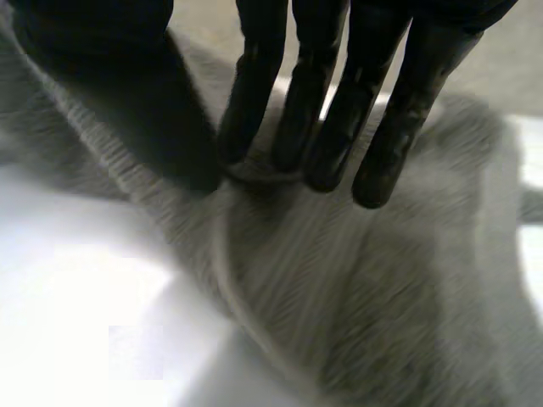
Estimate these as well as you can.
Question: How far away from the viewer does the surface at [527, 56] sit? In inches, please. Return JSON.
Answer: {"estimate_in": 20.6}

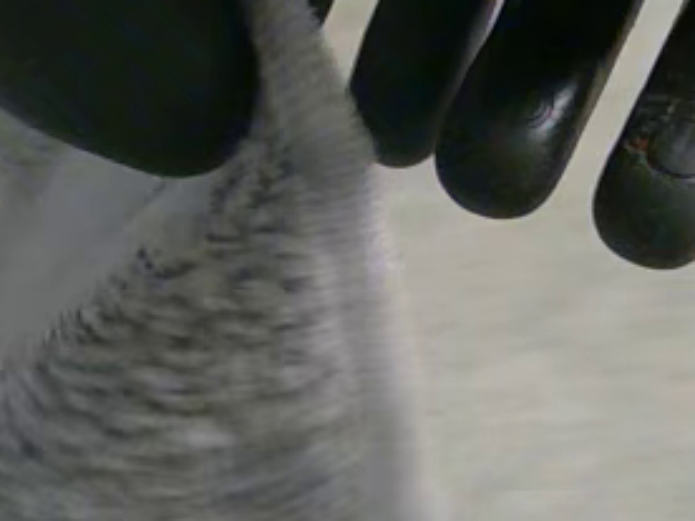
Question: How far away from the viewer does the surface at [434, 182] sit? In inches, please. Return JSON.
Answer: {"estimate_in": 22.8}

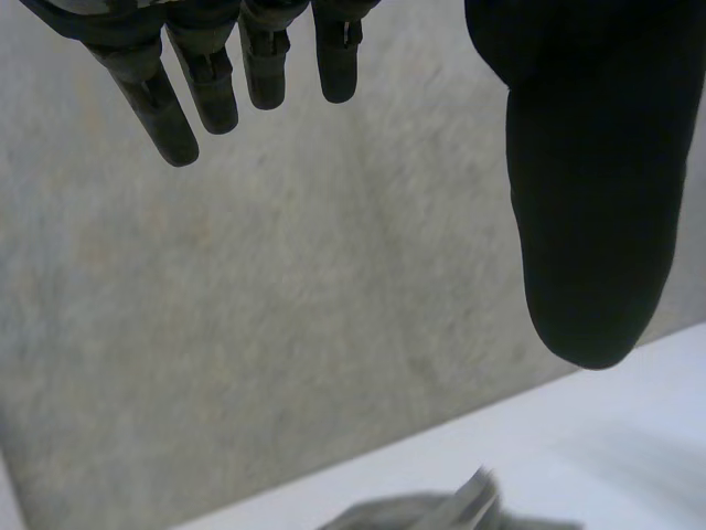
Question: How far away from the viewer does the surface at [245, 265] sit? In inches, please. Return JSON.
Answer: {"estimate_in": 25.1}

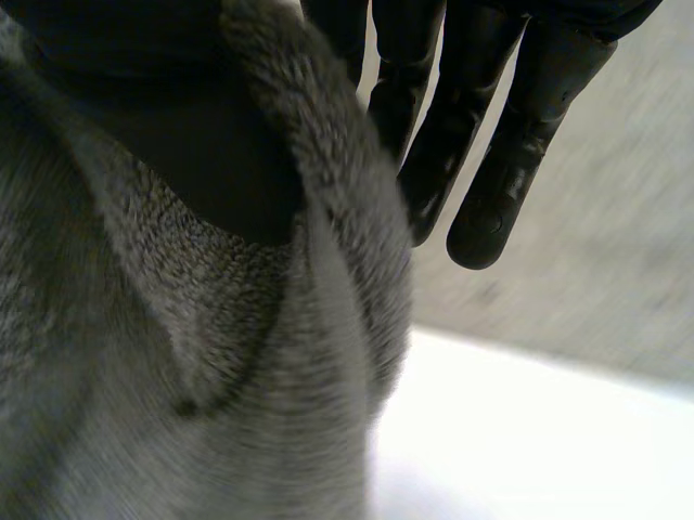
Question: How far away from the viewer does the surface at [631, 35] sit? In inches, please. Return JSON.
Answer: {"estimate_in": 19.2}

